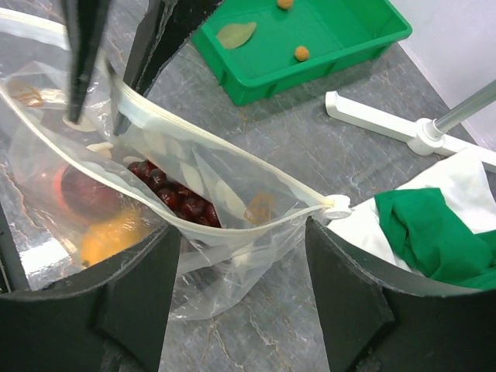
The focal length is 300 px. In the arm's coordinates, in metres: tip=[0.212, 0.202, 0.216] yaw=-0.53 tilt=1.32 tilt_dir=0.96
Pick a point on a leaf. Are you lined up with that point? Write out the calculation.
Leaf: at (233, 35)
Going straight down, the gripper lands at: (191, 283)
Error right in the picture ≈ 0.037 m
Error up in the picture ≈ 0.376 m
Picture right, in the arm's axes = (cos(yaw), sin(yaw)) = (cos(-0.53), sin(-0.53)) = (0.863, -0.506)
Picture up, in the arm's axes = (-sin(yaw), cos(yaw)) = (0.506, 0.863)
Move = error right × picture right + error up × picture up = 0.037 × (0.863, -0.506) + 0.376 × (0.506, 0.863) = (0.222, 0.306) m
Target = tip + move = (0.212, 0.202) + (0.222, 0.306) = (0.434, 0.508) m
Distance to move = √(0.222² + 0.306²) = 0.378 m
Lined up (within 0.02 m)? 0.378 ≥ 0.02, so no
